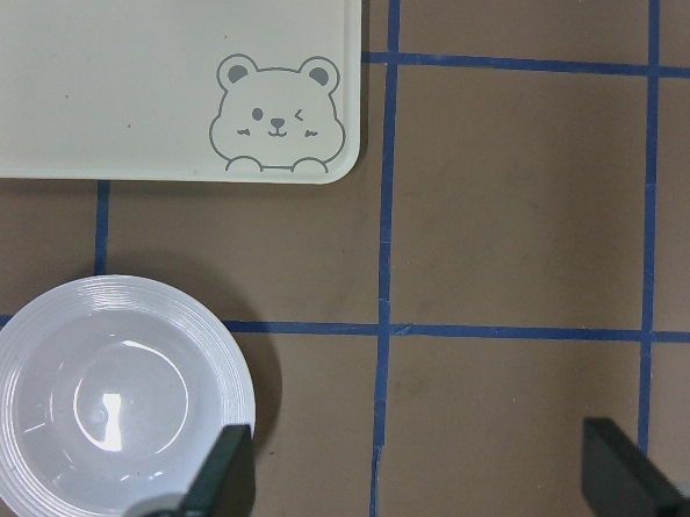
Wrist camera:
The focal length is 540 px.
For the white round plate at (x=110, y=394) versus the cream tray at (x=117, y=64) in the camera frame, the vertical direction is down.
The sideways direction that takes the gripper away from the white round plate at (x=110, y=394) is right.
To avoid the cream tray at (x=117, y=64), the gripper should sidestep right.
